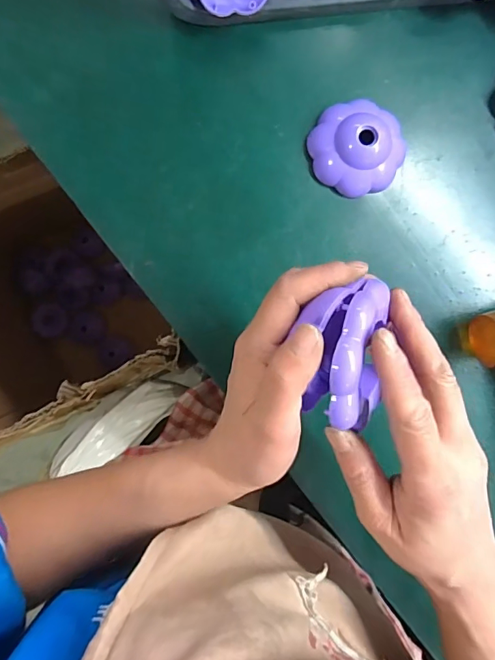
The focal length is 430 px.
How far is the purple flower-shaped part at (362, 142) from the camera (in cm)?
37.8
